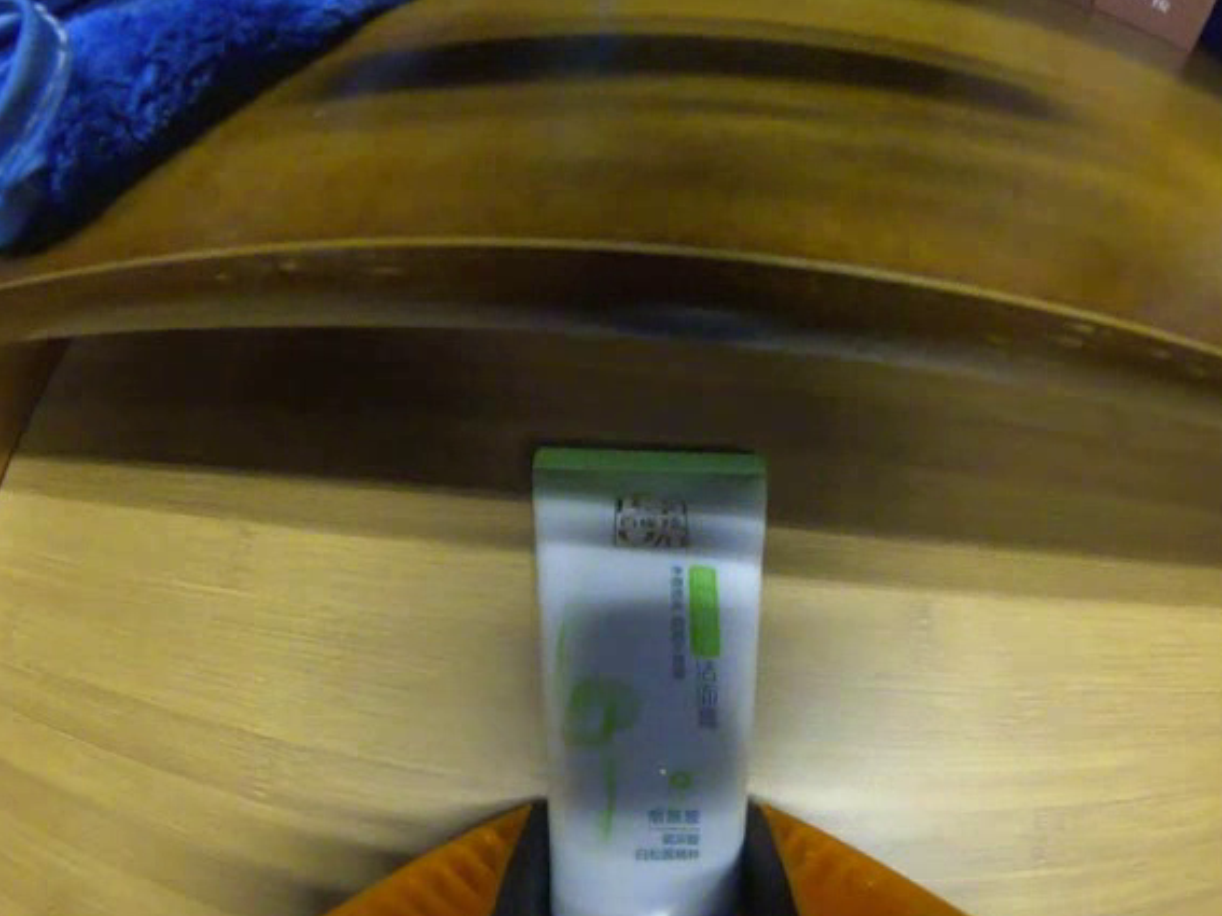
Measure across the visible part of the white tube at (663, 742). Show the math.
Real span: about 3.7 cm
Opposite edges: (548, 742), (746, 742)
Span in the image = 746 - 548 = 198 px
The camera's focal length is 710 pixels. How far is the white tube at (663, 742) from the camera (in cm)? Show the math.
Depth = focal length * real span / span in the image = 710 * 3.7 / 198 = 13.3 cm
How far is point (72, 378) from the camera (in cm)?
19.4
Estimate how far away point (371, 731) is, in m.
0.160
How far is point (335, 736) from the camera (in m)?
0.159
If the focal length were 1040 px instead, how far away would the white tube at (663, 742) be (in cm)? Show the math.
Depth = focal length * real span / span in the image = 1040 * 3.7 / 198 = 19.4 cm
